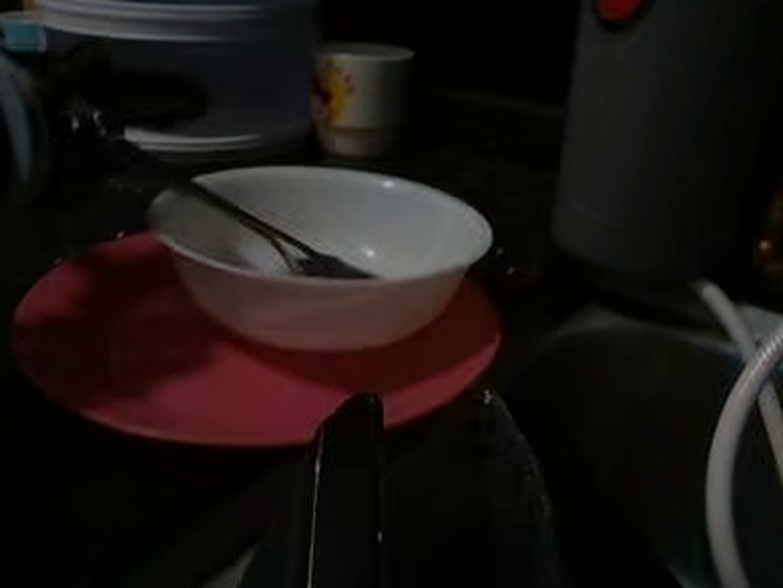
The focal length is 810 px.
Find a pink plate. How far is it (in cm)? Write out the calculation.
Position in the image: (115, 344)
Edge pixels: (14, 317), (471, 383)
Apparent size = sqrt((471 - 14)^2 + (383 - 317)^2) = 462 px
Physical size: about 20.0 cm
Distance = focal length * physical size / apparent size = 810 * 20.0 / 462 = 35.1 cm
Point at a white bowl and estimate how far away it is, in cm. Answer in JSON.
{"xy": [400, 231], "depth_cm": 40.6}
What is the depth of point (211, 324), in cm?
38.2
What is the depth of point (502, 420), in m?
0.09
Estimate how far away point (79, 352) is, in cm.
34.6
